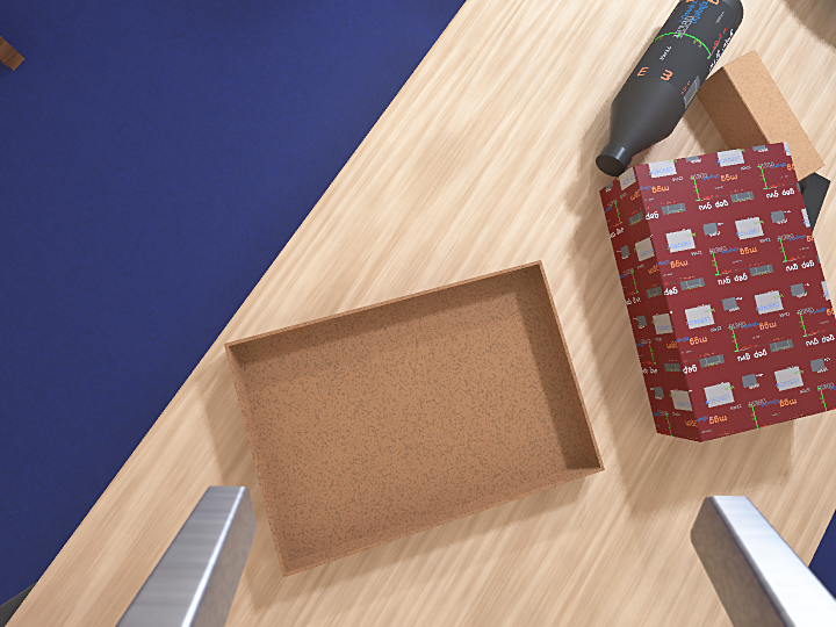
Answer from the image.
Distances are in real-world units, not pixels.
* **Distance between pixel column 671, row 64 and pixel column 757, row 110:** 106 millimeters
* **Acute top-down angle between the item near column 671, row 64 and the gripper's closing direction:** 57°
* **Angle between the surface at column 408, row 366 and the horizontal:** 0°
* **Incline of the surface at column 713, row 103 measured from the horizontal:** 90°
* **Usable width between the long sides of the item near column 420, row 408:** 191 millimeters
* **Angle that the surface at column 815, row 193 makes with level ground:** 0°
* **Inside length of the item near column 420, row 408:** 284 millimeters
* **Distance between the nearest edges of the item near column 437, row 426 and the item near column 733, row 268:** 73 millimeters
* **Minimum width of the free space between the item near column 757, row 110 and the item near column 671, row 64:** 5 millimeters
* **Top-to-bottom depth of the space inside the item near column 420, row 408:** 25 millimeters
